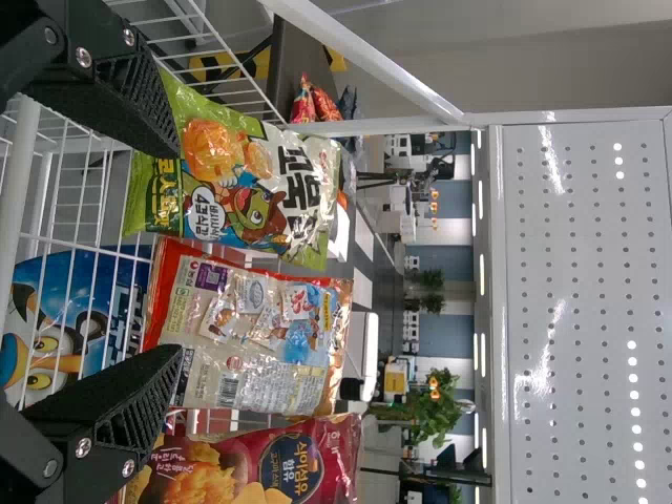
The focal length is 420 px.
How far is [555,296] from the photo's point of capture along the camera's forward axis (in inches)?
16.61

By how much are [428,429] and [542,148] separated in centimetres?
714.7

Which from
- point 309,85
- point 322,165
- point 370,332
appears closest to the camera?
point 322,165

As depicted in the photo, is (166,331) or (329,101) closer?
(166,331)

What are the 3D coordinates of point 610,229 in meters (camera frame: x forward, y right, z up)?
(0.420, 0.276, 0.021)

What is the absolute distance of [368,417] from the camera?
21.658 feet

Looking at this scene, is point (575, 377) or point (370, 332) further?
point (370, 332)

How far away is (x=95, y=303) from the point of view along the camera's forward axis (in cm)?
45.0

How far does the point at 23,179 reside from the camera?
0.924 ft

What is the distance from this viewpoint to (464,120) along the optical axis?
18.50 inches

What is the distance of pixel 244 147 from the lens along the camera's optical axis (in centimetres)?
43.3

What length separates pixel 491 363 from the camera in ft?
1.403

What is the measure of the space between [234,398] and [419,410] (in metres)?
7.100

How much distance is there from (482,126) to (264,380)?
367 mm

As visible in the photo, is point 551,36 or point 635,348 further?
point 551,36

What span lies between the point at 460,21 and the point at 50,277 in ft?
5.919

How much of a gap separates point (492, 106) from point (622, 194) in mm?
1886

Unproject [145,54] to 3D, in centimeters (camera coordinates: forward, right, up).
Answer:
(12.4, -5.9, 5.9)

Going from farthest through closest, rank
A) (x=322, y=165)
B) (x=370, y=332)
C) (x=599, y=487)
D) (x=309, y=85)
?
1. (x=370, y=332)
2. (x=309, y=85)
3. (x=322, y=165)
4. (x=599, y=487)

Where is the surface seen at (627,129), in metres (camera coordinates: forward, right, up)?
(0.434, 0.304, 0.128)

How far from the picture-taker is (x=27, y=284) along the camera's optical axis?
0.449 meters

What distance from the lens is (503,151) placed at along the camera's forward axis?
459 mm

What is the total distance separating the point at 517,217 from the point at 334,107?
3.957 ft
